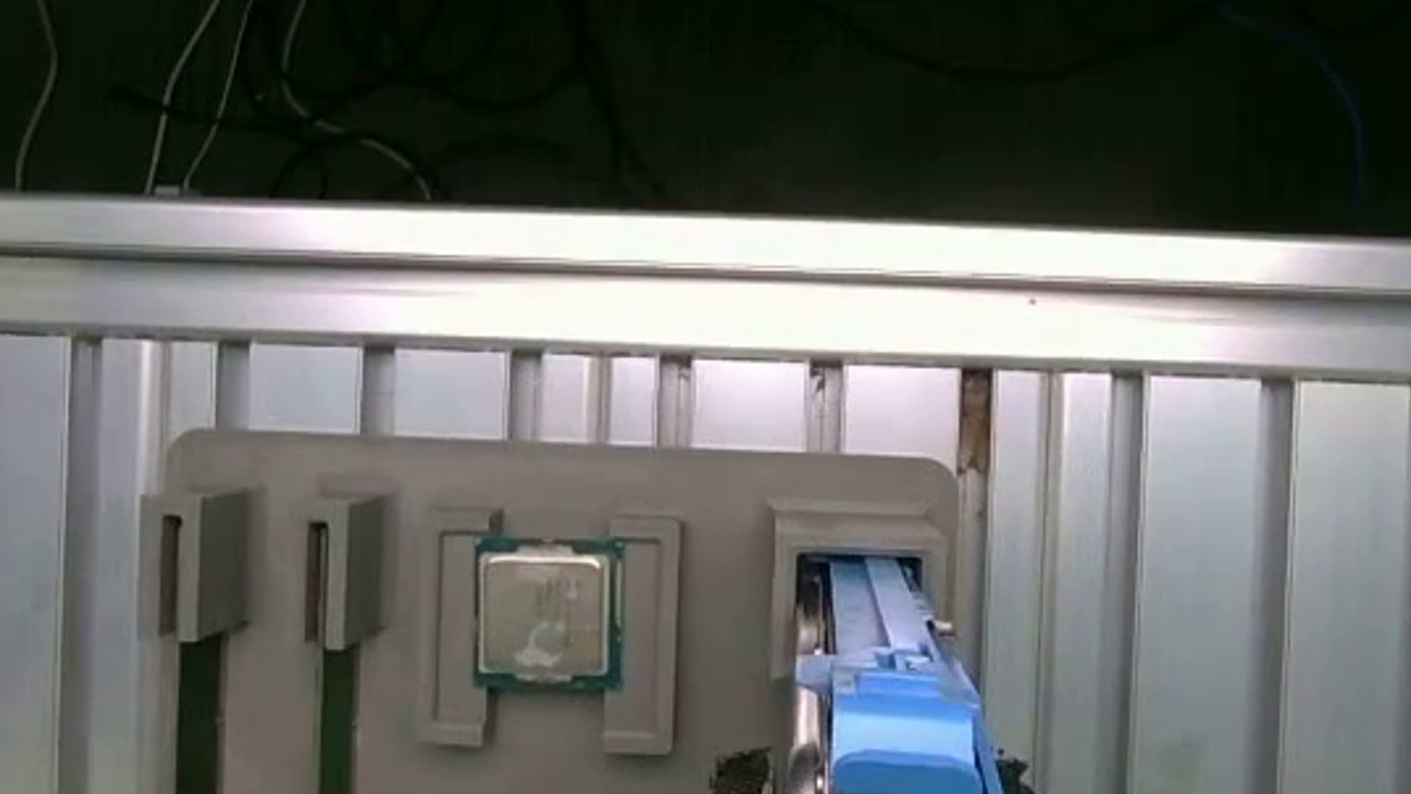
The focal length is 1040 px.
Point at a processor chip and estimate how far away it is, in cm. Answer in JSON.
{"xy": [550, 613], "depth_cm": 25.6}
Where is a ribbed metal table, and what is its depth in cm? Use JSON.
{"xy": [1246, 527], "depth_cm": 27.4}
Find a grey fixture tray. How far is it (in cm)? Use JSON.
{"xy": [327, 487], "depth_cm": 26.5}
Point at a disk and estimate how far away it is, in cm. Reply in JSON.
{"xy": [899, 792], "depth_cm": 12.0}
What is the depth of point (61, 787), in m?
0.28
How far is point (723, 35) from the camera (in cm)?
110.4
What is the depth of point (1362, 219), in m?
1.10
